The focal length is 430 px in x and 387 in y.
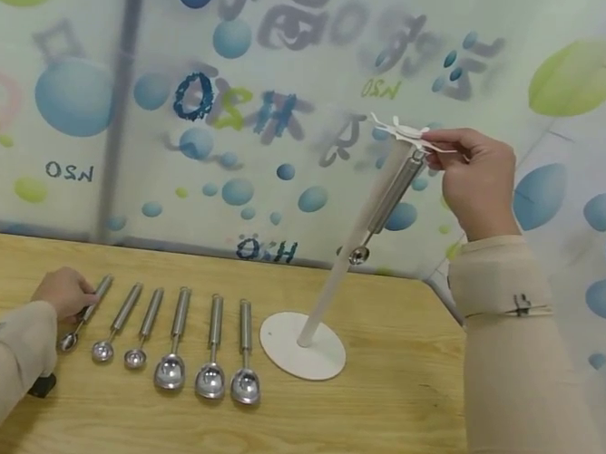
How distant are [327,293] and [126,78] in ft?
1.473

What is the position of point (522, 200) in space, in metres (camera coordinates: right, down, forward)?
(0.364, -0.053, 0.842)

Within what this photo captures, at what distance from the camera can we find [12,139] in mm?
590

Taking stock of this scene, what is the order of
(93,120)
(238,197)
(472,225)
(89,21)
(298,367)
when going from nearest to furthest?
(472,225)
(89,21)
(93,120)
(298,367)
(238,197)

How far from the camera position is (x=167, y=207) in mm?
751

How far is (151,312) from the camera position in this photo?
0.640 metres

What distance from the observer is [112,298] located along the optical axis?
0.635m

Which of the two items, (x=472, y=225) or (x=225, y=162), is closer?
(x=472, y=225)

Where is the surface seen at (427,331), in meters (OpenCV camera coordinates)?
(0.212, 0.205, 0.845)

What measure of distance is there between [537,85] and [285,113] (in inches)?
15.33

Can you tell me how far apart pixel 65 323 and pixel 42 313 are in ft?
0.445

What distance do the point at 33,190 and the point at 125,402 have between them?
409mm

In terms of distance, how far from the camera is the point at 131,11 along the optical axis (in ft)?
1.728

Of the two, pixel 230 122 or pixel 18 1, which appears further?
pixel 230 122

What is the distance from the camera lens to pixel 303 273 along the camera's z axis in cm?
88.2

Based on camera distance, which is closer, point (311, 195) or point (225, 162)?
point (225, 162)

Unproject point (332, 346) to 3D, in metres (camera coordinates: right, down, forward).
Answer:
(0.043, 0.210, 0.719)

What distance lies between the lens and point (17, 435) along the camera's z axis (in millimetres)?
435

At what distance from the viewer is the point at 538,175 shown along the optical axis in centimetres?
80.7

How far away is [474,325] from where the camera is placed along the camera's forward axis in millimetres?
452

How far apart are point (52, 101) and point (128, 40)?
0.509 feet

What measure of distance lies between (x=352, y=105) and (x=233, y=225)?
0.311 m

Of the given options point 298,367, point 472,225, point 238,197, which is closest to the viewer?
point 472,225
